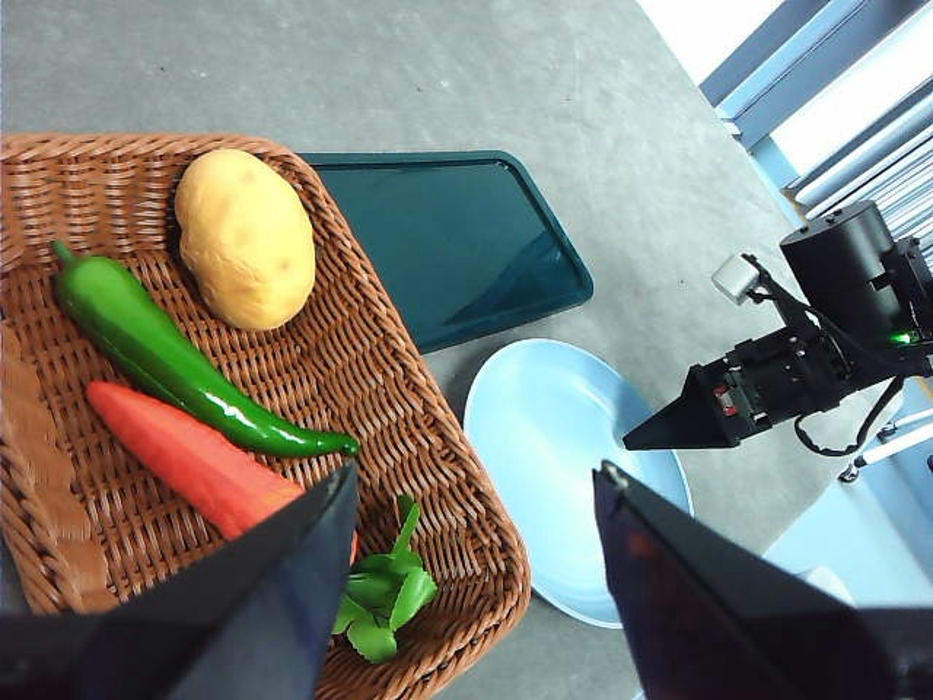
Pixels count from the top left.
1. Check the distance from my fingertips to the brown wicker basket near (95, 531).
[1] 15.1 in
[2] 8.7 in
2
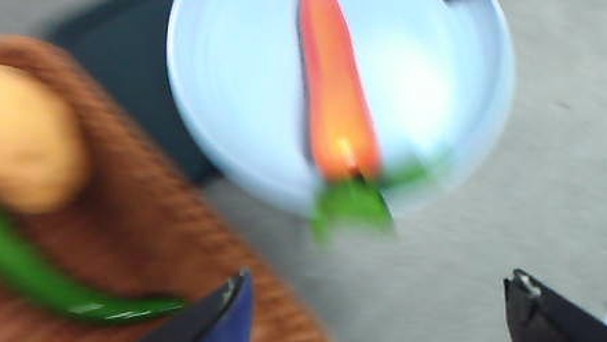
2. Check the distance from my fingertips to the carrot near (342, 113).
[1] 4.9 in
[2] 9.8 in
2
